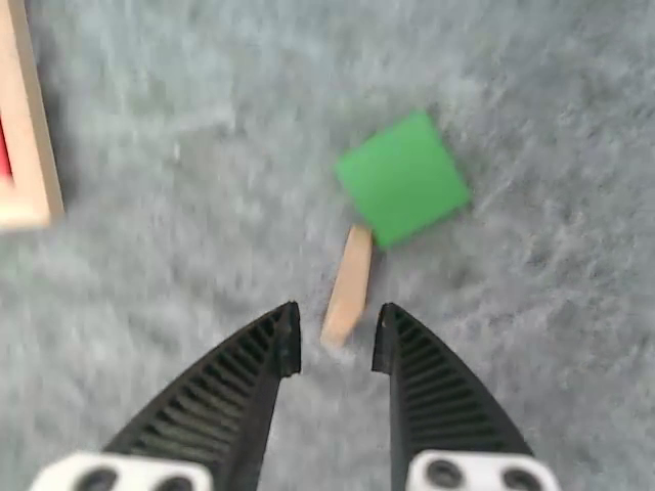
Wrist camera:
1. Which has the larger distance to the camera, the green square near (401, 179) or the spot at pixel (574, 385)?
The spot at pixel (574, 385)
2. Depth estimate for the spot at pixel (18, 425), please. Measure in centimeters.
17.7 centimeters
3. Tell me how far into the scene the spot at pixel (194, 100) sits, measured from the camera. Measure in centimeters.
16.0 centimeters
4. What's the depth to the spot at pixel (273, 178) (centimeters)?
16.6 centimeters
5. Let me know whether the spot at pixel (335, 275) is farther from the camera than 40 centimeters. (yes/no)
No
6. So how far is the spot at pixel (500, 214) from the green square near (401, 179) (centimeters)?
4.2 centimeters
